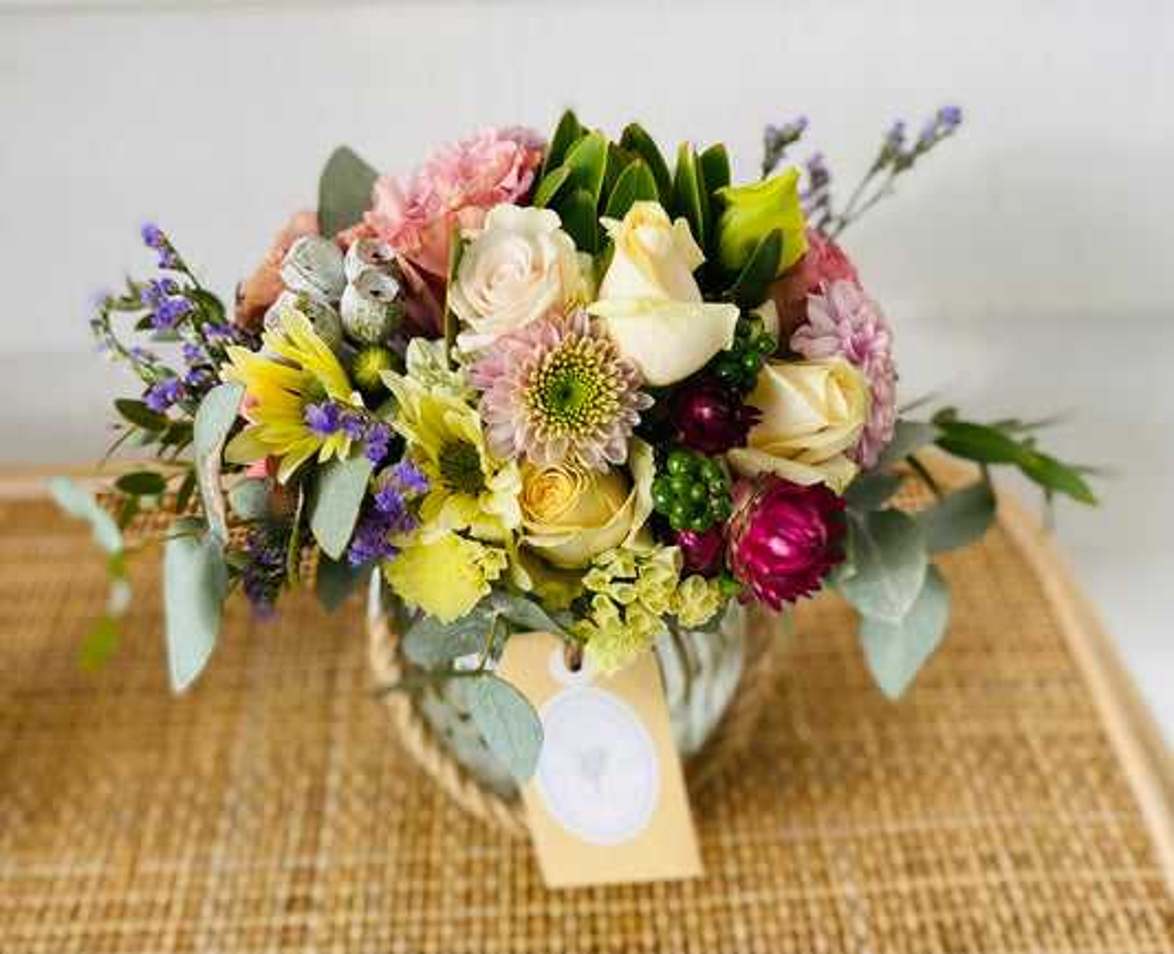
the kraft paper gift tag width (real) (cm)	5
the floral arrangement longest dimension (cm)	26
